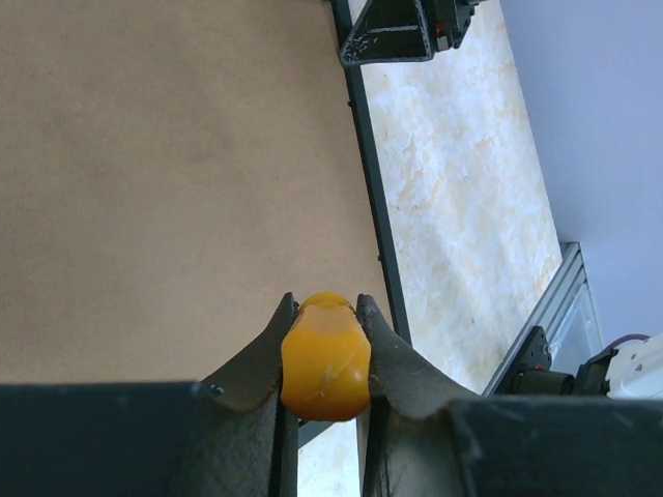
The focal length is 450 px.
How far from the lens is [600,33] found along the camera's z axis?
587 mm

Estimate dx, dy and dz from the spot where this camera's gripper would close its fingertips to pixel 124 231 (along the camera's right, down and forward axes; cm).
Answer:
(-11.5, -2.9, 9.8)

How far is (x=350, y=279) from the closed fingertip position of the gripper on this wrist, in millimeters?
222

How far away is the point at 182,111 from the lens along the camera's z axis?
0.273 metres

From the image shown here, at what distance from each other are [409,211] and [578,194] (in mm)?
424

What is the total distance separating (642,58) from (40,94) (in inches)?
26.48

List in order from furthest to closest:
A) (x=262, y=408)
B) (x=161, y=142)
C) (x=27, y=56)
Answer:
(x=161, y=142) > (x=27, y=56) > (x=262, y=408)

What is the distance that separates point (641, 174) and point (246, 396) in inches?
29.44

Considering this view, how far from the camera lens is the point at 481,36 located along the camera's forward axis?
553mm

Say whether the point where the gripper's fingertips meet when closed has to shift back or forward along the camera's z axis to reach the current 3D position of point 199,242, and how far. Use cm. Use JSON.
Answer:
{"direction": "forward", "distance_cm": 12.8}

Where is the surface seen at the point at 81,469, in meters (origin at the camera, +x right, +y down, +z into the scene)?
(-0.017, 0.015, 0.031)

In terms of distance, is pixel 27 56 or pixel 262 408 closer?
pixel 262 408

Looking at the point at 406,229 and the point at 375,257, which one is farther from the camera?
the point at 406,229

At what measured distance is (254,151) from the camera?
1.010 feet

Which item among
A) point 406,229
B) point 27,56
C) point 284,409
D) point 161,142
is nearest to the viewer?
point 284,409

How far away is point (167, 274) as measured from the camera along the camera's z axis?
0.863 ft

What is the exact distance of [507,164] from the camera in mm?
592

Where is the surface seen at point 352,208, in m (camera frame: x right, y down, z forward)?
(0.018, -0.033, 0.375)

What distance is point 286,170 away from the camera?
0.327 meters

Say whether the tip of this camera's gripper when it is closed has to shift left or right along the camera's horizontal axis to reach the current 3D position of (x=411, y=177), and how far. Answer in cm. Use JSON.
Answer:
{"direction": "right", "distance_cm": 8.0}

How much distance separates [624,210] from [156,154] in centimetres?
69.8

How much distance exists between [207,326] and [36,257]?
10.2 cm

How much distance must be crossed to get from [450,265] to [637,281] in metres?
0.447

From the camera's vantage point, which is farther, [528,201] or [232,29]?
[528,201]

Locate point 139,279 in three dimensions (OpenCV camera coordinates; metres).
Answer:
(-0.109, 0.017, 0.252)

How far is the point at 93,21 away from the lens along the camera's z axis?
0.239m

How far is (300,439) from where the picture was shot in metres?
0.333
